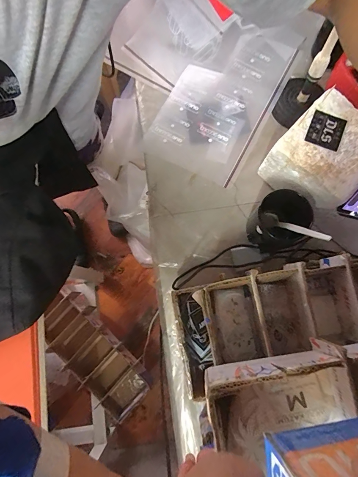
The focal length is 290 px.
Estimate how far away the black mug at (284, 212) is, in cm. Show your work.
Opposite edges: (300, 194), (260, 253)
Real span ≈ 11.6 cm
Apparent span = √((300 − 260)² + (253 − 194)²) = 71 px
Distance from the camera = focal length × real span / apparent span = 290 × 11.6 / 71 = 47.4 cm
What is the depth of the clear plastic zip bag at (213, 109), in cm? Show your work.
Opposite edges: (267, 32), (190, 172)
Real span ≈ 30.6 cm
Apparent span = √((267 − 190)² + (172 − 32)²) = 160 px
Distance from the camera = focal length × real span / apparent span = 290 × 30.6 / 160 = 55.5 cm
